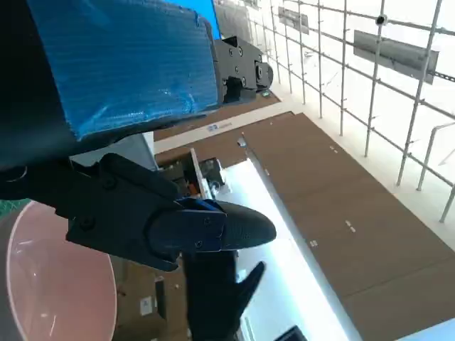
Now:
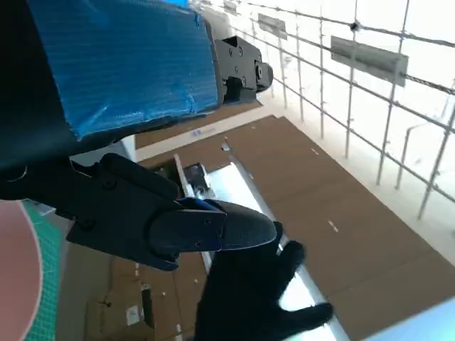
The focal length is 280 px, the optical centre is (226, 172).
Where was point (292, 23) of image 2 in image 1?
[314, 17]
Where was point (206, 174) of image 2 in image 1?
[222, 169]
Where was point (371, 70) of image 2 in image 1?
[397, 67]
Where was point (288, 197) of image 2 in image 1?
[304, 195]
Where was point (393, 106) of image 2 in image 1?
[419, 104]
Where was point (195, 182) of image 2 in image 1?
[211, 177]
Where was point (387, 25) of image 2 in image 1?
[416, 18]
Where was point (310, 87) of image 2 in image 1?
[330, 83]
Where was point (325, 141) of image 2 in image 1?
[345, 139]
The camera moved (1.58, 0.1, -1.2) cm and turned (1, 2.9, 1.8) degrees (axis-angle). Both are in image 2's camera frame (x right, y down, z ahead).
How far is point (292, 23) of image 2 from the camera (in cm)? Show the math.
In image 1: (314, 17)
Lens distortion: small
With the camera's turn undone = (314, 17) rotated by (-1, -2.9, -1.8) degrees = (293, 23)
Parallax in x = 293 − 292 = 1 px, too small to triangulate
Depth by eye ≈ 339.4 cm
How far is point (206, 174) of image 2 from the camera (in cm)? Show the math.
In image 1: (222, 169)
Lens distortion: small
With the camera's turn undone = (222, 169) rotated by (-1, -2.9, -1.8) degrees = (208, 174)
Parallax in x = 208 − 206 = 2 px, too small to triangulate
Depth by eye ≈ 321.9 cm
